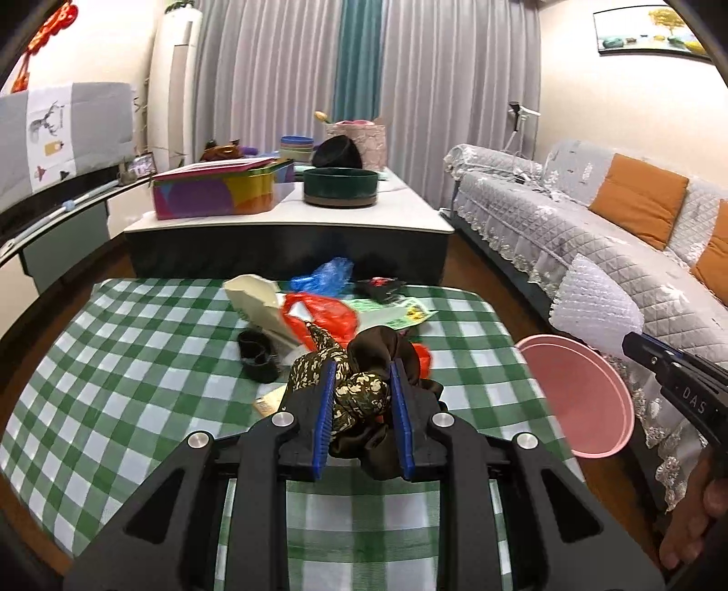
Q: Compute the depth of the dark green bowl located at (x=341, y=186) in camera coordinates. In cm, please. Leave out the unit.
A: 44.6
Q: The cream carton located at (x=259, y=304) vs the white low table located at (x=291, y=218): is the first one nearer the camera? Answer yes or no.
A: yes
Q: I want to know how far the green checked tablecloth located at (x=136, y=363) is from the white low table located at (x=291, y=218). In cm, please. Leave out the unit.
A: 30.5
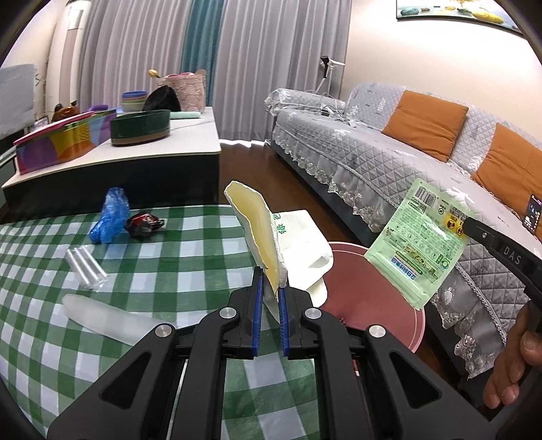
Q: Compute the depth of the green checked table located at (x=169, y=271) in camera coordinates. In cm, please. Leave out the unit.
A: 22.8
Q: The white paper bag located at (x=298, y=247) vs the dark red wrapper located at (x=144, y=222): is the first one nearer the camera? Answer yes or no.
A: yes
Q: I want to know how far the white paper bag located at (x=298, y=247) is from the blue plastic bag located at (x=112, y=215). In cm, please. Leave out the unit.
A: 23.1
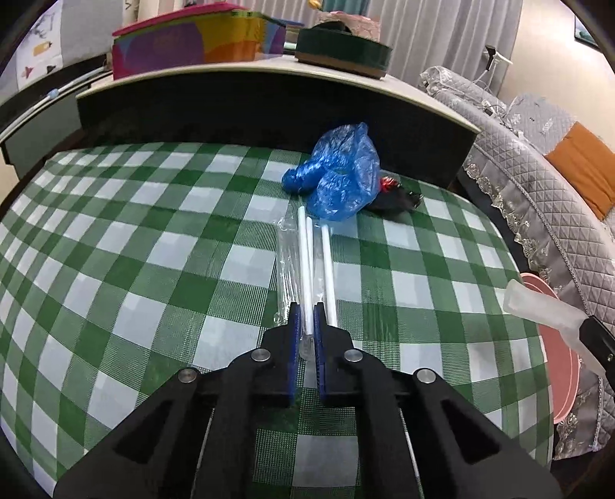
Q: Compute the depth of the crumpled blue plastic bag located at (x=342, y=180) in camera coordinates. In cm, please. Leave out the unit.
A: 16.9
Q: The green-checked table located at (x=115, y=250) vs the red-and-black wrapper located at (x=396, y=196): is the first one nearer the camera? Answer yes or no.
A: yes
Q: I want to know how far the green-checked table located at (x=115, y=250) is from the red-and-black wrapper located at (x=396, y=196). In cm, please. Leave out the unit.
A: 24.1
